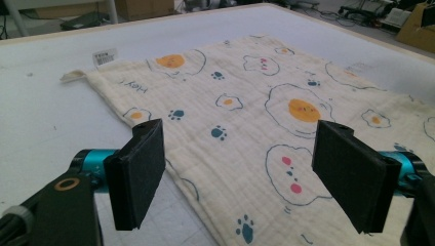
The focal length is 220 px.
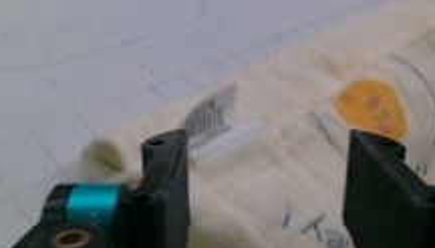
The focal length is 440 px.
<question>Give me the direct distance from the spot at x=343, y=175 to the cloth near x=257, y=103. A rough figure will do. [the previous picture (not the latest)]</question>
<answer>approx 6 inches</answer>
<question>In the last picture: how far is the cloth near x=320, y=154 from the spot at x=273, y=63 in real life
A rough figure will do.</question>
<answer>roughly 3 inches</answer>
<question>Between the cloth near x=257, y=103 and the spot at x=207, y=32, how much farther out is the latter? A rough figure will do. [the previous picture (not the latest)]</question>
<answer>By about 6 inches.</answer>
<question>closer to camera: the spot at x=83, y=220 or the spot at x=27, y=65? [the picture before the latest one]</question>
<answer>Should be the spot at x=83, y=220.</answer>
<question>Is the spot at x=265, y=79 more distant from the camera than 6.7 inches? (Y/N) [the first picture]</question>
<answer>Y</answer>
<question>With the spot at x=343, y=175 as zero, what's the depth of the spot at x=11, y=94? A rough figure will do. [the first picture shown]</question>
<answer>The gap is 5 inches.</answer>
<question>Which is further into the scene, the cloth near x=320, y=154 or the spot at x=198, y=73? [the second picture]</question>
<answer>I think the spot at x=198, y=73.</answer>
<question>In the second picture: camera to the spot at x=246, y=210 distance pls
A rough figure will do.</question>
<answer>Somewhere near 5 inches.</answer>
